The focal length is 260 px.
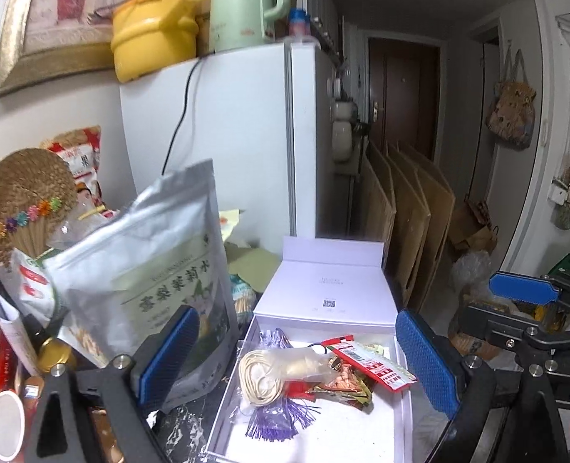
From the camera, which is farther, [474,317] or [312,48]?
[312,48]

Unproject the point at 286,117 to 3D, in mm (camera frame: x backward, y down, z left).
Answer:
(-445, -213, -1)

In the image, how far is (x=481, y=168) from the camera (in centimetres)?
184.7

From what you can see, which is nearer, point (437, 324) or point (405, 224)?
point (405, 224)

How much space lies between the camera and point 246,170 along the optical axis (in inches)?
20.48

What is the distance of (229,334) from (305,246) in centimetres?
27.2

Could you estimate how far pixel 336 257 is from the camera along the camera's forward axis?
1.807ft

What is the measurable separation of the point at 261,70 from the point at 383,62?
117.90 inches

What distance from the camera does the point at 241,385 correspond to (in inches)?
10.62

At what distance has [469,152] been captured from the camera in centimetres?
205.1

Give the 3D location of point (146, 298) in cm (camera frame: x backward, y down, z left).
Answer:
(-21.3, 6.4, 13.3)

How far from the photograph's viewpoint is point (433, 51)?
2.160m

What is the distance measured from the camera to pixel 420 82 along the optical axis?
96.38 inches

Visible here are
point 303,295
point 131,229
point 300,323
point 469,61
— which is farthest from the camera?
point 469,61

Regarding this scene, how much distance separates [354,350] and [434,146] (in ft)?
10.798

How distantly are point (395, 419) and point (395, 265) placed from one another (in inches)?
19.06

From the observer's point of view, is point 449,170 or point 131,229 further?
point 449,170

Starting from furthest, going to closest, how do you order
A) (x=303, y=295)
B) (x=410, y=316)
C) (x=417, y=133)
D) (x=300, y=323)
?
1. (x=417, y=133)
2. (x=303, y=295)
3. (x=300, y=323)
4. (x=410, y=316)

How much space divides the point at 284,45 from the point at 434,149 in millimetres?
3136

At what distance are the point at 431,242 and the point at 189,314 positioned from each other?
74.6cm

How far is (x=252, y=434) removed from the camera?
9.65 inches

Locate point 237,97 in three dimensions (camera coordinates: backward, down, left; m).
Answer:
(-0.447, -0.261, 0.095)

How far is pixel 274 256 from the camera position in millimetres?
592
